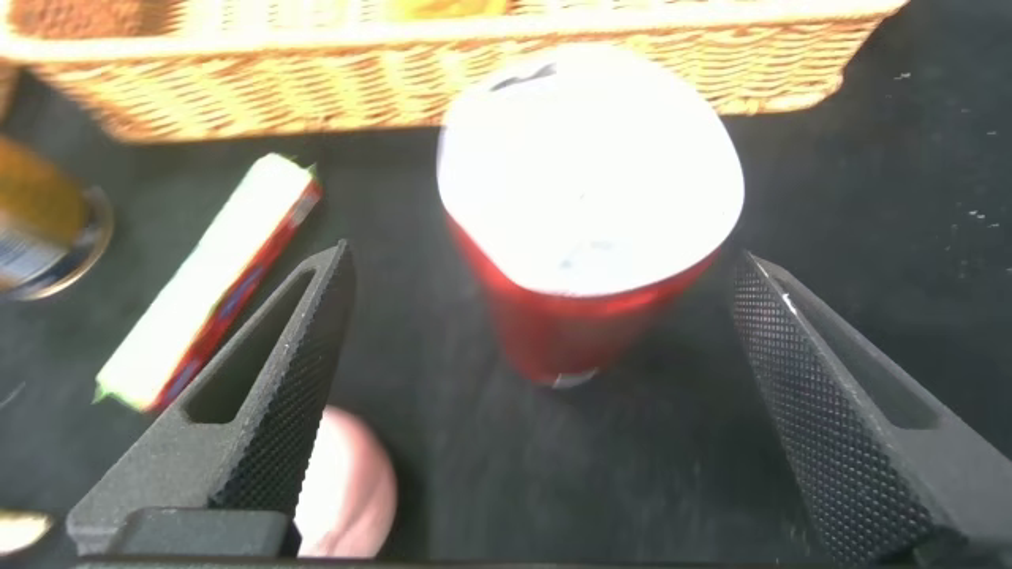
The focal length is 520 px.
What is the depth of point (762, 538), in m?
0.207
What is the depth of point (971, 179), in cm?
24.0
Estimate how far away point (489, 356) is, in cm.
23.6
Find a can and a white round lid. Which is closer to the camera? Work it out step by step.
Can: pixel (54, 214), depth ≈ 24.7 cm
White round lid: pixel (592, 187), depth ≈ 10.3 cm
Compare the depths: 10.3 < 24.7
Closer to the camera: white round lid
